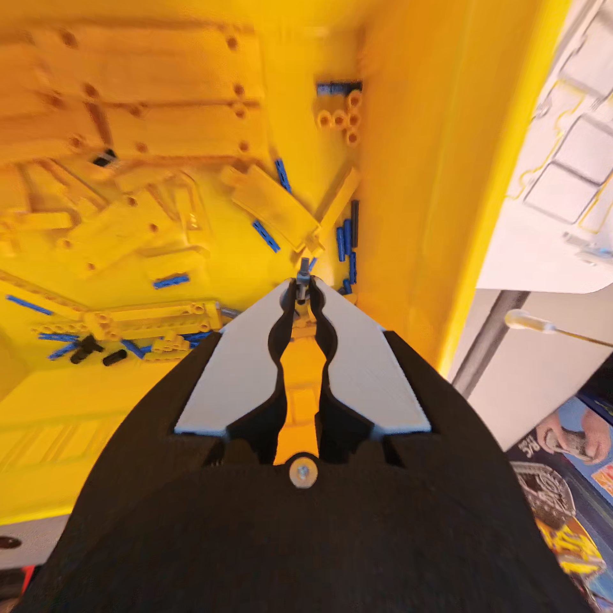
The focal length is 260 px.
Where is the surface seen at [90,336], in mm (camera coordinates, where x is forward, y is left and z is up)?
(191, 160, -22)

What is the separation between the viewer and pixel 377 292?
0.161 m

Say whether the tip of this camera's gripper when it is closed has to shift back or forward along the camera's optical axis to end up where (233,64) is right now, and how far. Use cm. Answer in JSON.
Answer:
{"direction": "back", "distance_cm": 3.4}

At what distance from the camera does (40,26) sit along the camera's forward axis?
0.102m

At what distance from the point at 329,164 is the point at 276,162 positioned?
0.032 meters

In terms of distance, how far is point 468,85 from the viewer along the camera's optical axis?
75 millimetres

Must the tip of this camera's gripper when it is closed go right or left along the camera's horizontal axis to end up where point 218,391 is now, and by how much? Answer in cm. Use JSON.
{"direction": "left", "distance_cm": 2.5}

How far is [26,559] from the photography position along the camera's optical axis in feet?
1.156

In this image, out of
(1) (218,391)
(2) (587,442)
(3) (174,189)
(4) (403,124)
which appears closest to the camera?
(1) (218,391)

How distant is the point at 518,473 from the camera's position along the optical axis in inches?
13.50

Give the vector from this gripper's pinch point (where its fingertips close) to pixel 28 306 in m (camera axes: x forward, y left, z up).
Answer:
(0.017, 0.184, -0.015)

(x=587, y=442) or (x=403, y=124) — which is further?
(x=587, y=442)

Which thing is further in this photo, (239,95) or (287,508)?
(239,95)

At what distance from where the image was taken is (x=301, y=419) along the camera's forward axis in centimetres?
16.2

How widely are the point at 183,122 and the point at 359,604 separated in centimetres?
17.3

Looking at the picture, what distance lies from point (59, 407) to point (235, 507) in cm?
20.7

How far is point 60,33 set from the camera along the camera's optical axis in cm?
10.3

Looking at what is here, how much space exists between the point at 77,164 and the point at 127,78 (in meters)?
0.055

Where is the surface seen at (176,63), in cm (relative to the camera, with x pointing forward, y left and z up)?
(11.4, 5.8, 10.7)

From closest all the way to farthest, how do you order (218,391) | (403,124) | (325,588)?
(325,588)
(218,391)
(403,124)

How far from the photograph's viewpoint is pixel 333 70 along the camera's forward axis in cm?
13.1

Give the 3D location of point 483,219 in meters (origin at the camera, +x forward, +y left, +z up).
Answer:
(0.079, -0.054, 0.027)

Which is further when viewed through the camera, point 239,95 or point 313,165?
point 313,165

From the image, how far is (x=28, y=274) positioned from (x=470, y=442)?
0.244m

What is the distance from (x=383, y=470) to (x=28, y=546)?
0.550 m

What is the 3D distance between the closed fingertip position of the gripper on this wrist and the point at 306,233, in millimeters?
35

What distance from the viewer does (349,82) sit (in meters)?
0.131
